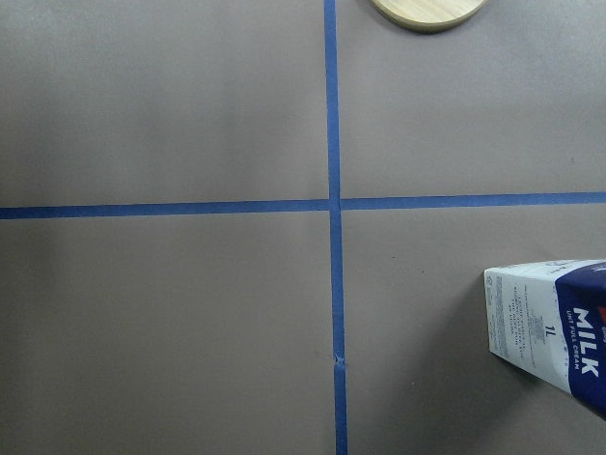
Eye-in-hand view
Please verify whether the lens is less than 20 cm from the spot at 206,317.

no

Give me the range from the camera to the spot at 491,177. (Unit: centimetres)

Maybe 38.4 cm.

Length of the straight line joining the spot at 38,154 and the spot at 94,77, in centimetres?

It comes to 8.2 cm.

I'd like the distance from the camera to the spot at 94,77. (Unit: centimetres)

I'd say 39.1 cm.

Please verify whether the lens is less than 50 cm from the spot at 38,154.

yes

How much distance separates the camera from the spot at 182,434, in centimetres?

Looks like 38.2 cm.

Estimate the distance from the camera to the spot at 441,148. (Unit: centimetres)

Approximately 38.5 cm.

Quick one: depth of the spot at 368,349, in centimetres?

About 38.2 cm from the camera.

